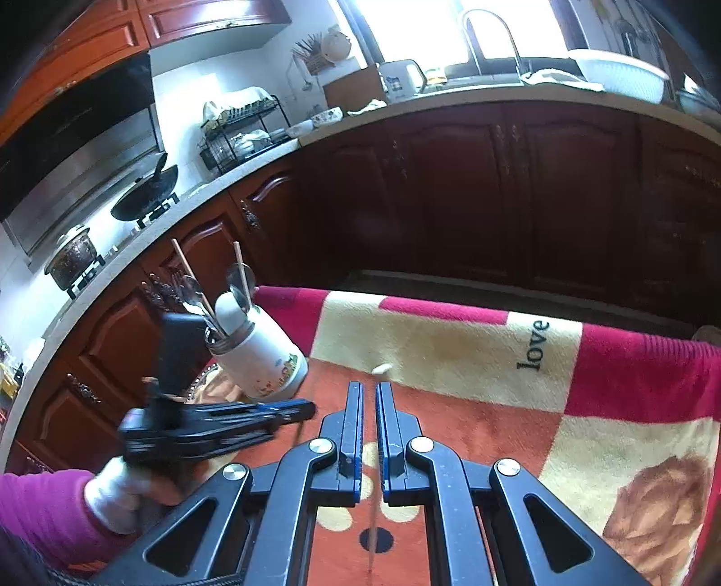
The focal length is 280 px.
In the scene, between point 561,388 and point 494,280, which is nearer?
point 561,388

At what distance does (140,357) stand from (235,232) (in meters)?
0.542

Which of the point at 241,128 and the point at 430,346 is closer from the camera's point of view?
the point at 430,346

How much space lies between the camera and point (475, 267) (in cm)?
101.9

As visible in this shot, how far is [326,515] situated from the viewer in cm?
23.6

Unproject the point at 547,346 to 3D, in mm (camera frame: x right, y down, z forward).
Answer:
(186, 26, 236)

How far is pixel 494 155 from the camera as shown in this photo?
2.146 ft

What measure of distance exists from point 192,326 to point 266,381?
0.614ft

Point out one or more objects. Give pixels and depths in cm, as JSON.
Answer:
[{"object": "white utensil holder", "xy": [266, 360], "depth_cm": 33.2}, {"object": "wok", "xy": [144, 193], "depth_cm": 68.4}, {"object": "blanket", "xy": [450, 342], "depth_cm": 29.9}, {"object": "slim white utensil handle", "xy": [373, 531], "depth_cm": 21.0}]

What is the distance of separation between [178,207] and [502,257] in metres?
1.115

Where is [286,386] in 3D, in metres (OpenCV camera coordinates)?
(-0.104, 0.090, 0.360)

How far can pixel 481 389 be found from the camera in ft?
0.879

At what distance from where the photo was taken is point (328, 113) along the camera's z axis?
1.042 meters

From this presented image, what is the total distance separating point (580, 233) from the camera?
643 millimetres

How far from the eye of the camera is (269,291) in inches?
20.02

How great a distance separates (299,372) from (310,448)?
0.313 meters

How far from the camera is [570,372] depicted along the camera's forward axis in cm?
21.7

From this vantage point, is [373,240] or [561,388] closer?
[561,388]
